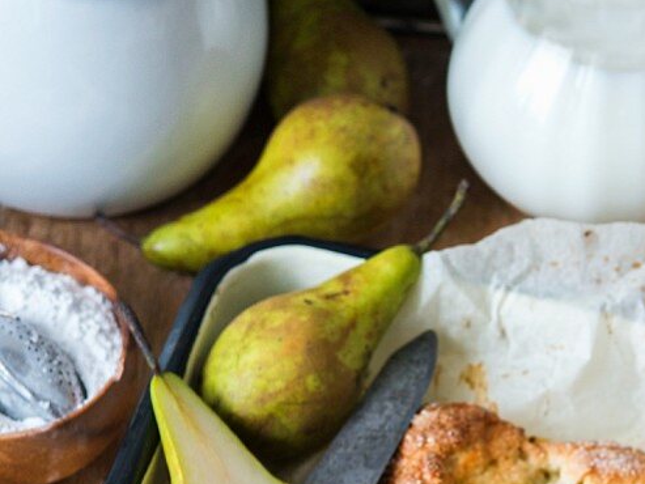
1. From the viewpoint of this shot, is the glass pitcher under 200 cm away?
Yes
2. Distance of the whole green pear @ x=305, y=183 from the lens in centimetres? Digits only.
98.8
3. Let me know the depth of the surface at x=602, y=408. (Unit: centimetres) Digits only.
95.5
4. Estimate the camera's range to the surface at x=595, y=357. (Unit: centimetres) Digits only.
95.2
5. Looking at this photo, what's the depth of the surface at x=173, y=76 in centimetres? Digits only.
96.3
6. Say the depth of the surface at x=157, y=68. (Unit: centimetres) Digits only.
95.6
